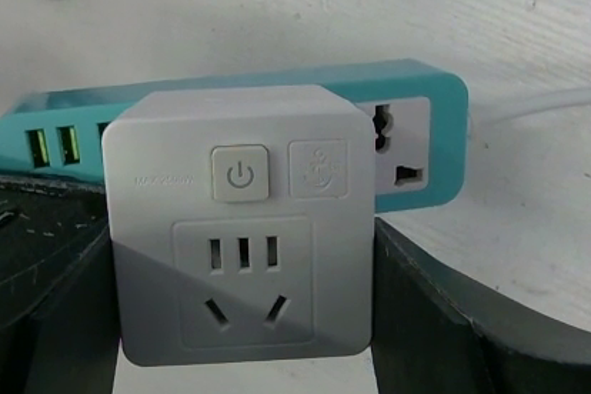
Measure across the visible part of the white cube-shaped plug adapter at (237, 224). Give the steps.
Real size ≈ 5.7 cm
Edge pixels: (111, 231), (373, 218)
Apparent size = √((373 - 111)² + (231 - 218)²) = 262 px
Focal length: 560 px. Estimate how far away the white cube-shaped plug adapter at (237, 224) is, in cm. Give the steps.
Depth = focal length · real size / apparent size = 560 · 5.7 / 262 = 12.2 cm
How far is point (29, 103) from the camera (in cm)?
18.3
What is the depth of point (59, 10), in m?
0.343
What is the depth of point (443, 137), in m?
0.181
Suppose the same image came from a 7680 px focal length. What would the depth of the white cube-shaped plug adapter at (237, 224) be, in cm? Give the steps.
Depth = focal length · real size / apparent size = 7680 · 5.7 / 262 = 167.1 cm
